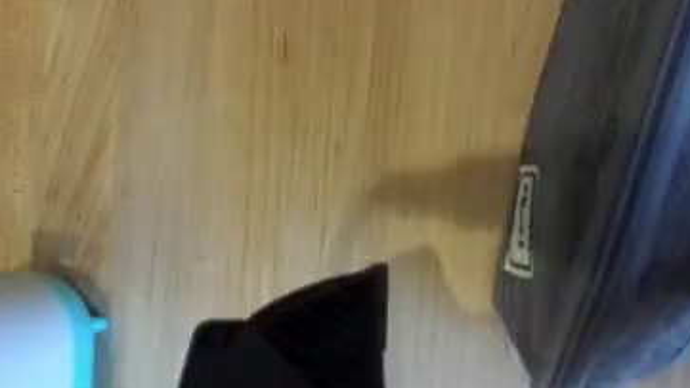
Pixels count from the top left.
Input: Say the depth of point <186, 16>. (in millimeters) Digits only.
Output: 337
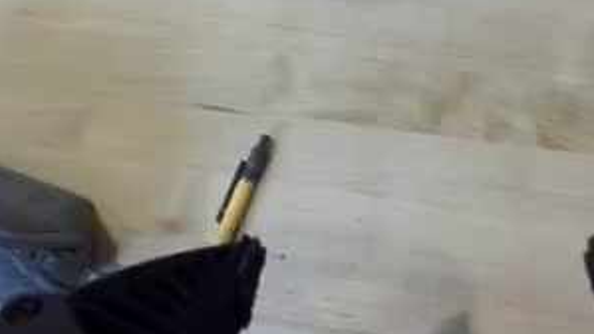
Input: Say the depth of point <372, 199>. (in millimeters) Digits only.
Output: 465
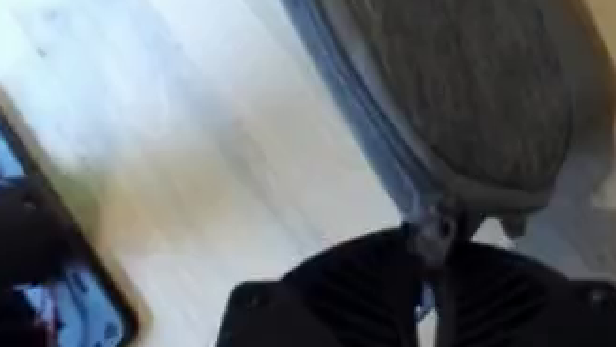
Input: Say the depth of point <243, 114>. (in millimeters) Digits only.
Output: 348
